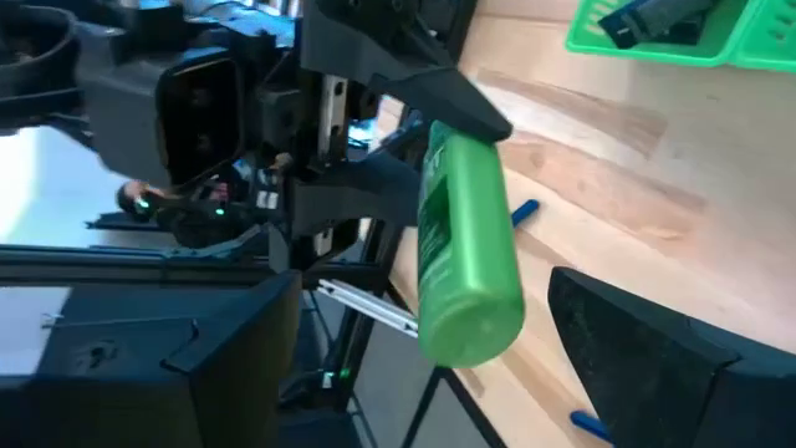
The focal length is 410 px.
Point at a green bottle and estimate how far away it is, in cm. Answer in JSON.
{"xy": [468, 274], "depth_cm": 9.7}
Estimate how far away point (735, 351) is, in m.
0.062
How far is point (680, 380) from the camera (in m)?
0.065
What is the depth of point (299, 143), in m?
0.181
